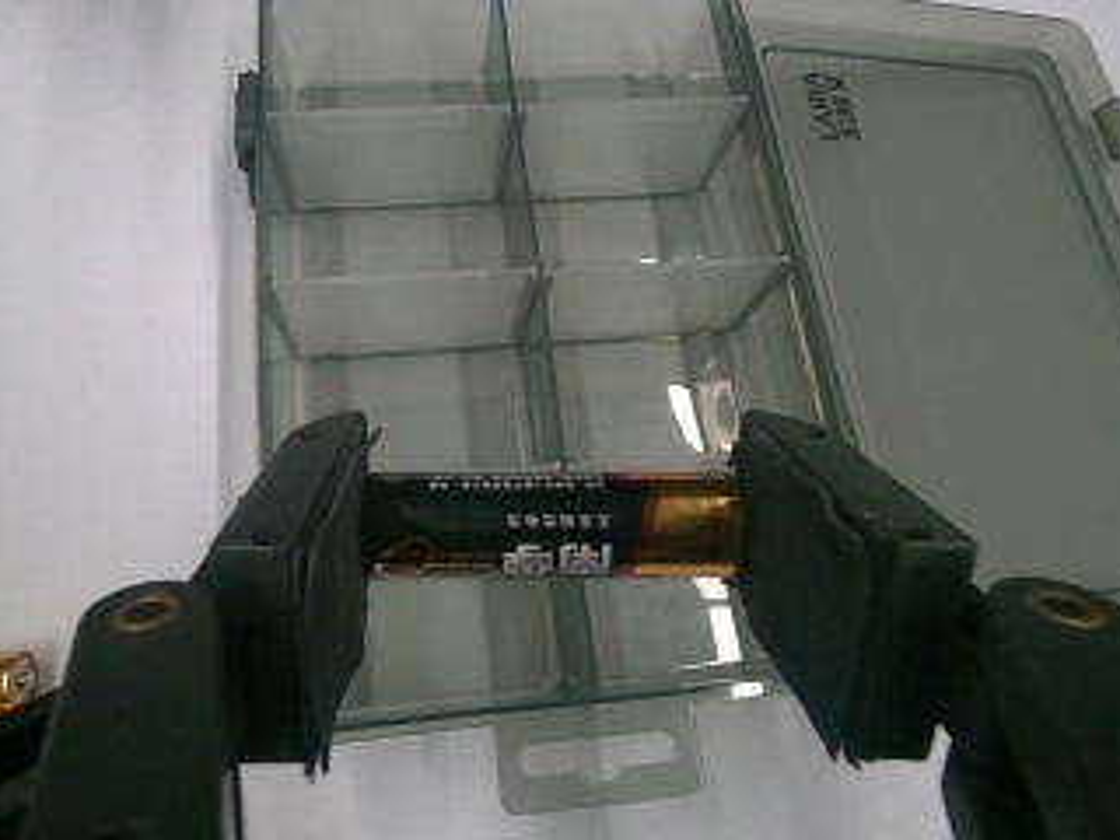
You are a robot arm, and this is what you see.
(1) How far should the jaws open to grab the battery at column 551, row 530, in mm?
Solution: Close to 11 mm.
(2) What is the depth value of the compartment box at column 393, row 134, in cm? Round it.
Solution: Estimated at 20 cm.
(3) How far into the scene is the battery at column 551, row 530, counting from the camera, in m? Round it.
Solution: Close to 0.08 m.
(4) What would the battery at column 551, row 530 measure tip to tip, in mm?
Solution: I'd put the battery at column 551, row 530 at 42 mm.
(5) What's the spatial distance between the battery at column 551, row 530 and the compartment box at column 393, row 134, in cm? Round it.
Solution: That's roughly 15 cm.
